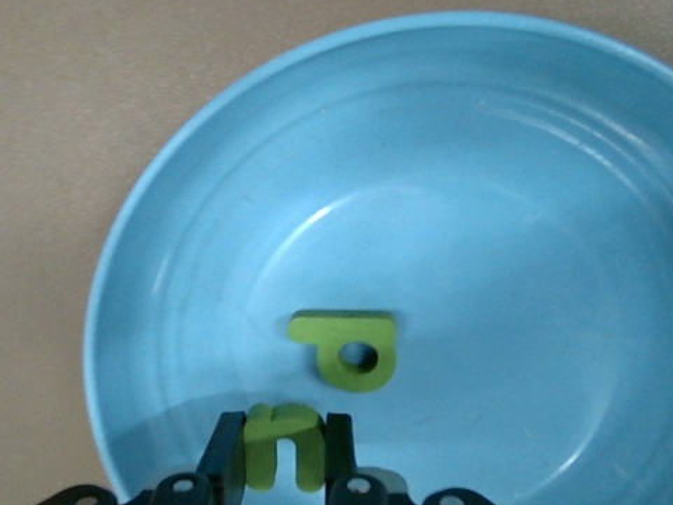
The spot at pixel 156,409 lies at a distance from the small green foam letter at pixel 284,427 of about 1.8 inches.
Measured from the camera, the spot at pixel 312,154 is 6.1 inches away.
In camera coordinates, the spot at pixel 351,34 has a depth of 5.0 inches.
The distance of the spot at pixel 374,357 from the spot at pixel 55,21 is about 5.4 inches.
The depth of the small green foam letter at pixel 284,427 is 5.9 inches.
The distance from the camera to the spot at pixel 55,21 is 6.1 inches.
